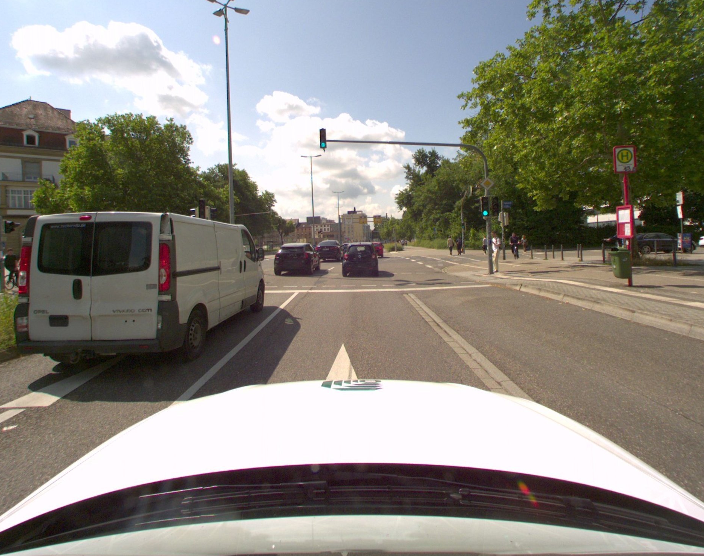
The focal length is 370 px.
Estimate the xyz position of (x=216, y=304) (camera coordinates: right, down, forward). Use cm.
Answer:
(-208, 39, 563)

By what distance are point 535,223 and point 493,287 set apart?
32047mm

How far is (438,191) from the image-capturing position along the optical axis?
172 feet

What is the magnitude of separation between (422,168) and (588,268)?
61.8 meters

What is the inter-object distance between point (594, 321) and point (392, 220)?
5657 centimetres

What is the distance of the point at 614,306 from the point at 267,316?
6.60m

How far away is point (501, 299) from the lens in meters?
9.05

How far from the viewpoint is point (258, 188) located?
7437cm

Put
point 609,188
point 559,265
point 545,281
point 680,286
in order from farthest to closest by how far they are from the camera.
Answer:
1. point 609,188
2. point 559,265
3. point 545,281
4. point 680,286

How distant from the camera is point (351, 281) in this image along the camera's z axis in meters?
14.6

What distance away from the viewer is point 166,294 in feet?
13.6

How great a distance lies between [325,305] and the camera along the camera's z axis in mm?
9132

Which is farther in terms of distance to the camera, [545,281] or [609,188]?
[609,188]

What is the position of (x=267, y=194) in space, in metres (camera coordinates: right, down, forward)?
(-18.12, -17.63, 76.46)

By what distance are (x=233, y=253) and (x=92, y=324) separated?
2.75m

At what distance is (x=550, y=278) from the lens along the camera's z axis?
11.4m

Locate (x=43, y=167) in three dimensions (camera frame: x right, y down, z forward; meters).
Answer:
(-40.96, -14.48, 46.60)

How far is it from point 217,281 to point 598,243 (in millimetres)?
42765

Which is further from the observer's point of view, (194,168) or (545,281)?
(194,168)

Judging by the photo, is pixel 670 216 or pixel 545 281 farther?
pixel 670 216

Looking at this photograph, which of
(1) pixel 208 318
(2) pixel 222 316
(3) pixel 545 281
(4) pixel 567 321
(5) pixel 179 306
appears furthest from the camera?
(3) pixel 545 281

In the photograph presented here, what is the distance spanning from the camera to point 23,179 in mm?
45816

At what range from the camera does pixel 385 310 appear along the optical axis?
8.33m
